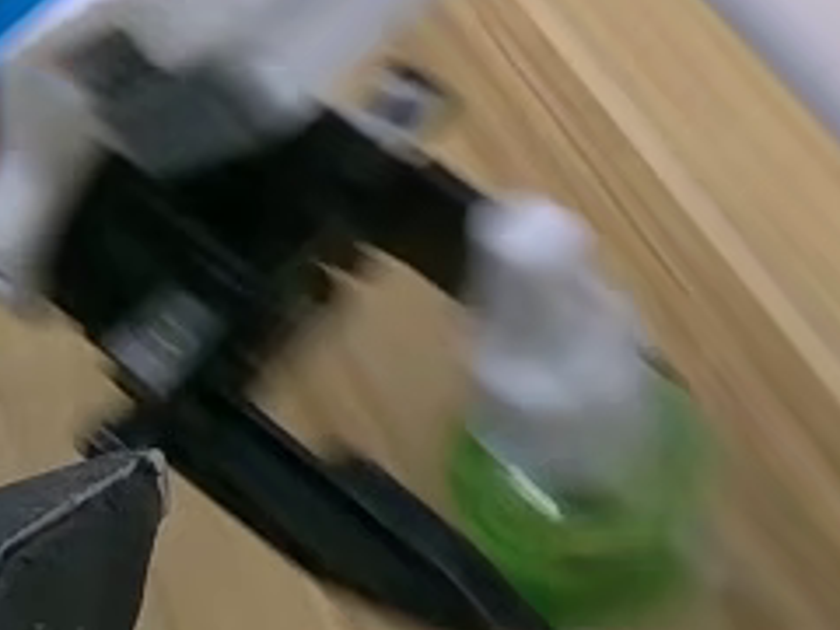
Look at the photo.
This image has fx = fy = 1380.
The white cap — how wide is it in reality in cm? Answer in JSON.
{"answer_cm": 3.0}
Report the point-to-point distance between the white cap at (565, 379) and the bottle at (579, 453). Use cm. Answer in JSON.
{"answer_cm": 1.8}
